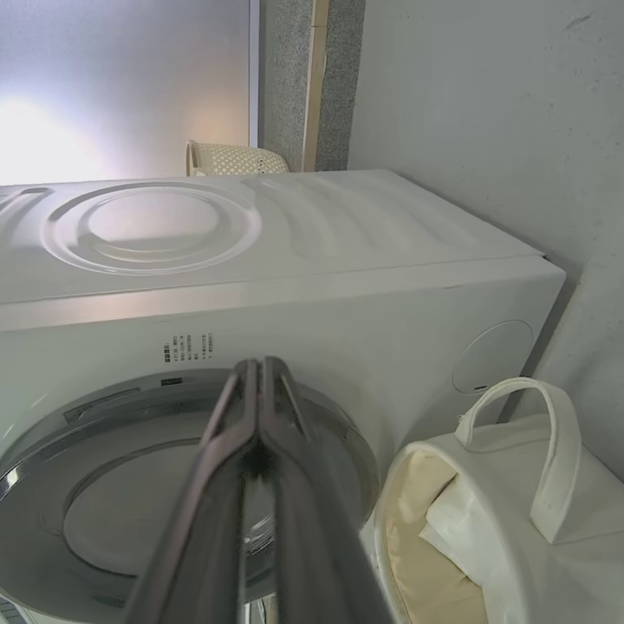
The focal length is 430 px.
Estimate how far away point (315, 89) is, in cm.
99.1
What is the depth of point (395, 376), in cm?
51.5
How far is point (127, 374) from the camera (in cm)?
42.8
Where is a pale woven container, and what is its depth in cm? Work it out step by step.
Location: (215, 159)
Edges: (186, 158), (282, 158)
Size in the image = 282 - 186 = 96 px
Physical size ~ 24.4 cm
Depth = focal length * physical size / size in the image = 430 * 24.4 / 96 = 109.3 cm
